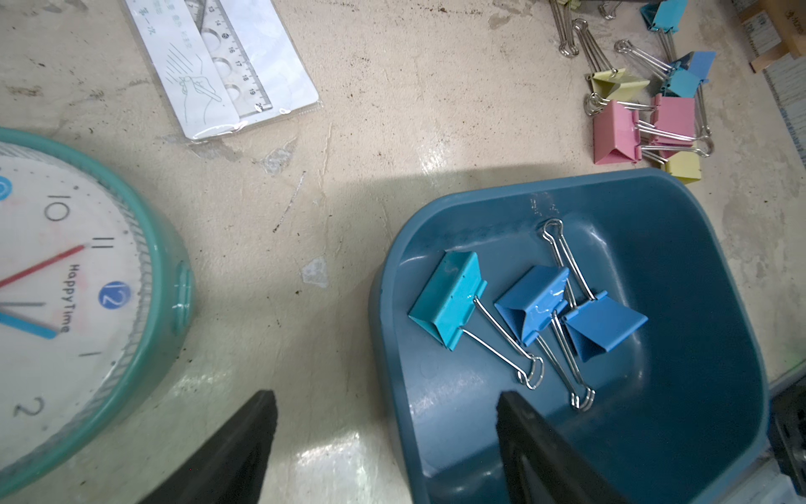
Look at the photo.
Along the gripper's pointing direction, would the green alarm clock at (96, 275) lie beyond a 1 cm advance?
yes

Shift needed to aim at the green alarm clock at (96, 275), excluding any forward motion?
left: 11.0 cm and up: 3.2 cm

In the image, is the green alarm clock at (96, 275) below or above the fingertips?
above

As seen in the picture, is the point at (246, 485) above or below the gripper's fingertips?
below

